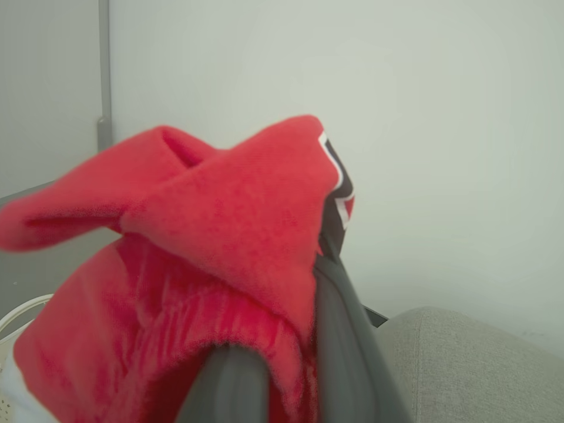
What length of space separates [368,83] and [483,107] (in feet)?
0.749

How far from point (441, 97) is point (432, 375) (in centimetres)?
51.5

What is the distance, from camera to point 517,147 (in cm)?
56.9

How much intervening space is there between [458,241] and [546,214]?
0.565 ft

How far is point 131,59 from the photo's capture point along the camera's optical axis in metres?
0.889

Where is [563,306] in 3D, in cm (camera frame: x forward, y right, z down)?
(63.0, 64.8, 21.7)

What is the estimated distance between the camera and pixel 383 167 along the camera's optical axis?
69.3 centimetres

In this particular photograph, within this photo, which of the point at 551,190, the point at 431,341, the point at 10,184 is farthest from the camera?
the point at 10,184

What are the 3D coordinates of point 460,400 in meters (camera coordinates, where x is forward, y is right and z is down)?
(0.324, 0.214, 0.226)

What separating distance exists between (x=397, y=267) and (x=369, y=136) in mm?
352

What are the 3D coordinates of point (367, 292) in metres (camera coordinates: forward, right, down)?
(0.840, 0.252, 0.239)

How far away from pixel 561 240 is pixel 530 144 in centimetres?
22.2

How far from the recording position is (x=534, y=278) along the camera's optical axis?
637mm

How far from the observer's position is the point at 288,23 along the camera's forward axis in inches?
26.44

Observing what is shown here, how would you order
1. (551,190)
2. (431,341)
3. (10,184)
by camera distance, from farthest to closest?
1. (10,184)
2. (551,190)
3. (431,341)

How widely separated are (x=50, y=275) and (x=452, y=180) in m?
1.042

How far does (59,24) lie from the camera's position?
78.3cm

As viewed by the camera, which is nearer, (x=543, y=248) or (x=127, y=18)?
(x=543, y=248)

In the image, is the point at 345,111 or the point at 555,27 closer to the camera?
the point at 555,27

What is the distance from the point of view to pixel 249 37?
0.719m

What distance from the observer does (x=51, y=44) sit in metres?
0.783

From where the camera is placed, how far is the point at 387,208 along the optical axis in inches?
28.47

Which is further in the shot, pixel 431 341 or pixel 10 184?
pixel 10 184
